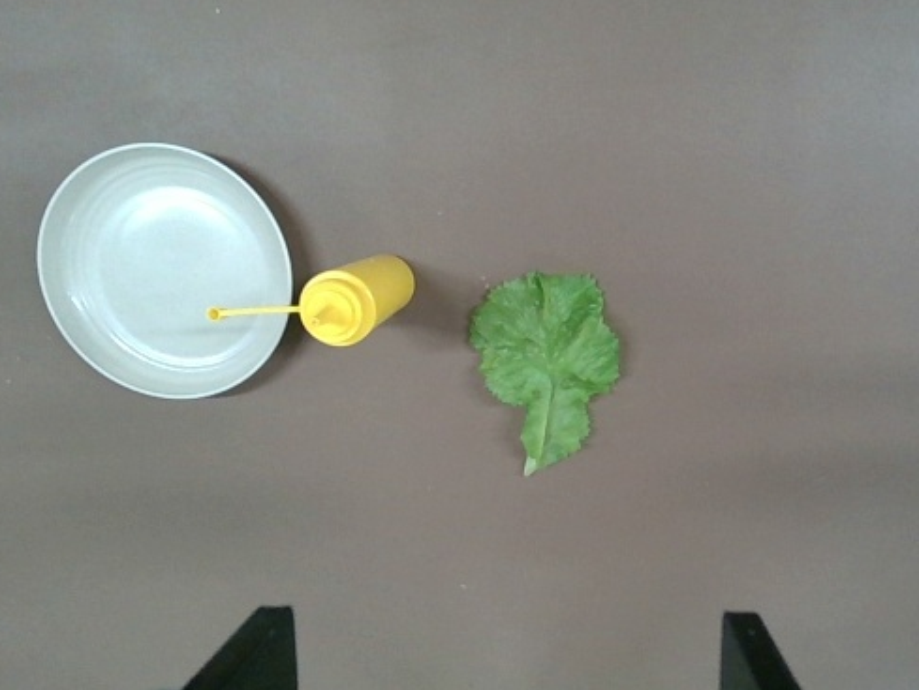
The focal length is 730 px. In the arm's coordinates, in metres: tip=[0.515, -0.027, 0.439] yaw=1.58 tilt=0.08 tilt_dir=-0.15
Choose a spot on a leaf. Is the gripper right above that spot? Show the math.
Leaf: pixel (544, 341)
Going straight down, the gripper lands at: (550, 337)
Gap right in the image ~ -0.005 m
Gap up in the image ~ -0.003 m
Image right, in the arm's axes = (cos(yaw), sin(yaw)) = (cos(1.58), sin(1.58)) = (-0.009, 1.000)
Image up, in the arm's axes = (-sin(yaw), cos(yaw)) = (-1.000, -0.009)
Move = gap right * image right + gap up * image up = -0.005 * (-0.009, 1.000) + (-0.003) * (-1.000, -0.009) = (0.003, -0.005) m
Target = tip + move = (0.515, -0.027) + (0.003, -0.005) = (0.518, -0.032) m
Length of the move = sqrt(0.003**2 + (-0.005)**2) = 0.006 m
Lined up (within 0.02 m)? 0.006 < 0.02, so yes
